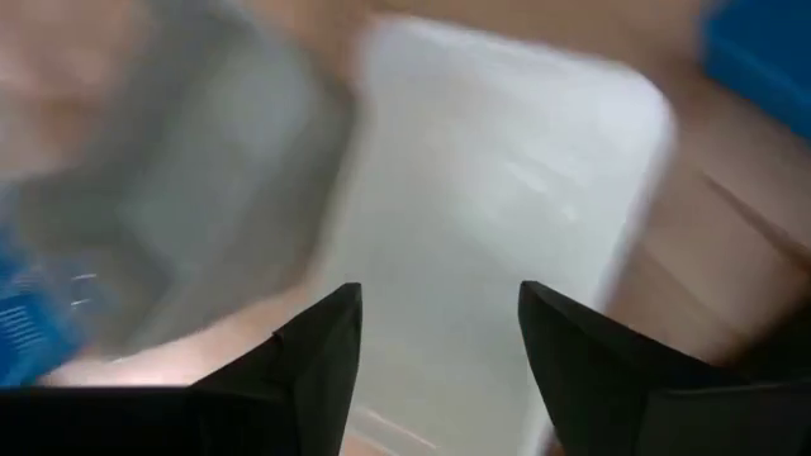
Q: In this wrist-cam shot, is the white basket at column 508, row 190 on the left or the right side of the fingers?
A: To reach the white basket at column 508, row 190, the hand has to go right.
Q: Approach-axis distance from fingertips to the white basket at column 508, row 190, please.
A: Along the gripper's pointing direction, the white basket at column 508, row 190 lies ahead of the fingertips by 17.7 centimeters.
